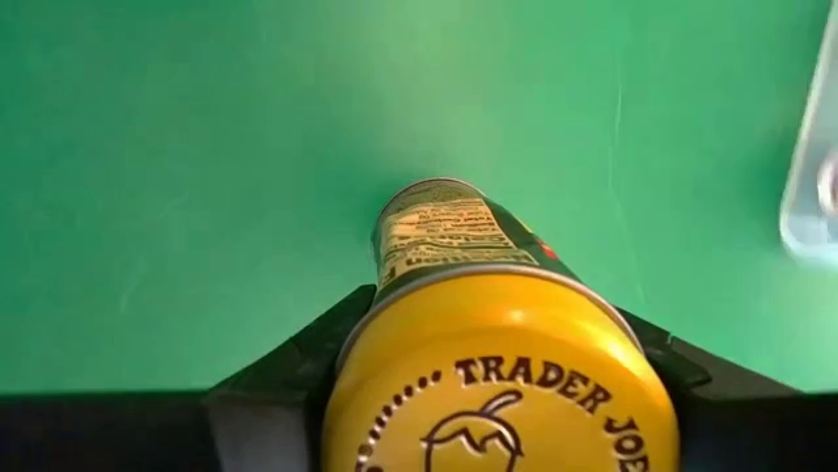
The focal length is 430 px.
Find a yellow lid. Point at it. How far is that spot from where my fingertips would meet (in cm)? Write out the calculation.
Where the fingertips would meet: at (459, 311), depth ≈ 10.9 cm
Yellow lid: at (499, 380), depth ≈ 5.8 cm
Forward = object depth - fingertip depth = 5.8 - 10.9 = -5.1 cm
Right of the fingertips ≈ 0.0 cm
Down from the fingertips ≈ 0.1 cm
Total distance = √(forward² + right² + down²) = √((-5.1)² + 0.0² + 0.1²) = 5.1 cm
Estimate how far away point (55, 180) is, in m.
0.157
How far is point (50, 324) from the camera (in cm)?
16.6
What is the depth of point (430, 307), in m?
0.061
